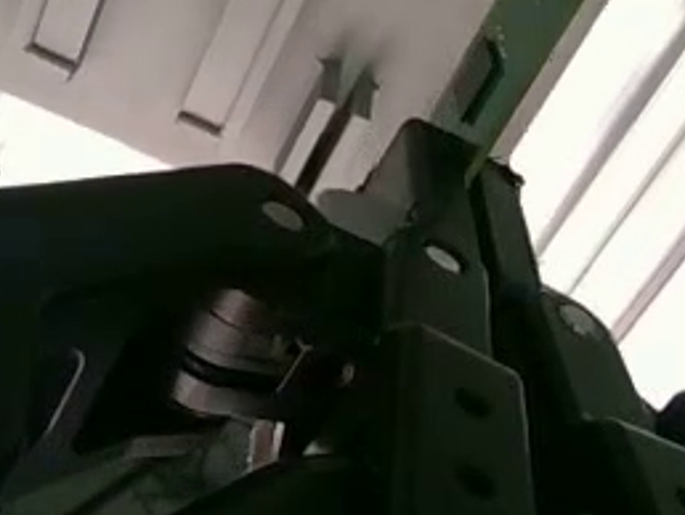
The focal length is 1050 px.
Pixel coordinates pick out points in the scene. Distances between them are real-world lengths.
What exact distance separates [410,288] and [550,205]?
21.4 cm

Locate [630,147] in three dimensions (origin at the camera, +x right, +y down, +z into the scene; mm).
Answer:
(85, -32, 306)

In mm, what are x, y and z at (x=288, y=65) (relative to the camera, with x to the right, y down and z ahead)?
(-15, -52, 287)

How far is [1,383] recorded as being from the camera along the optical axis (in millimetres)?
76

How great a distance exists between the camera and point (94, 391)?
0.333ft

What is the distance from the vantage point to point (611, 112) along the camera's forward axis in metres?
0.30

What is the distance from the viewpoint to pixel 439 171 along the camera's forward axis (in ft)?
0.48

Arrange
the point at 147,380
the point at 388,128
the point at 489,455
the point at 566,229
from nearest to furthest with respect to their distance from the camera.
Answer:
the point at 489,455 < the point at 147,380 < the point at 388,128 < the point at 566,229

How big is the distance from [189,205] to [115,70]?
19.7 centimetres

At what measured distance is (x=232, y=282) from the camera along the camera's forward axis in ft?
0.34

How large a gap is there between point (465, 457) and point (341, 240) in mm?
43

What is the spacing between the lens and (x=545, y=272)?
1.082 feet

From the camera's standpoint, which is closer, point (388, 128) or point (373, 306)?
point (373, 306)

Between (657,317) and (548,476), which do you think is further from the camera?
(657,317)

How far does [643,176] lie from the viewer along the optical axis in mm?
310

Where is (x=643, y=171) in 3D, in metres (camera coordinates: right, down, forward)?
(0.090, -0.026, 0.309)

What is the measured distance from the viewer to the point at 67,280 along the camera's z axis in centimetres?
8.9

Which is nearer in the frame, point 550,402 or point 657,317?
point 550,402

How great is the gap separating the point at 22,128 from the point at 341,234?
0.704ft

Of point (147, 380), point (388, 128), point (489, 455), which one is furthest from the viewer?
point (388, 128)

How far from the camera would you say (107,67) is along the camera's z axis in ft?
0.96

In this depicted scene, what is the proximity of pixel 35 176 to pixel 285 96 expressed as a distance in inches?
3.35

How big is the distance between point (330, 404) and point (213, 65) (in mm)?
181
